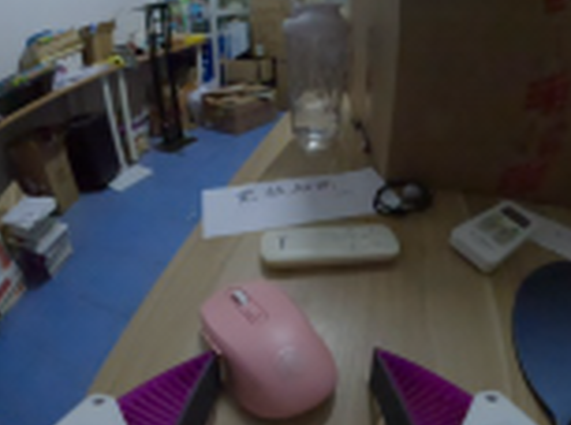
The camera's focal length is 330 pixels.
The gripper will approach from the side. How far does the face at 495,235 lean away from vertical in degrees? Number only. 88
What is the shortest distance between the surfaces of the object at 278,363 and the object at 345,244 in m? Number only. 0.05
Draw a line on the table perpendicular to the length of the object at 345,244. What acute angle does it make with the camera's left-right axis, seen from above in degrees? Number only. 89
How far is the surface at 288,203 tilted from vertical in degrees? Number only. 90
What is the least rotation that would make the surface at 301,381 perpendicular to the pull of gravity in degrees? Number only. 38
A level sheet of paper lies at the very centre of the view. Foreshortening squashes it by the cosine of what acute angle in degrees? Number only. 56
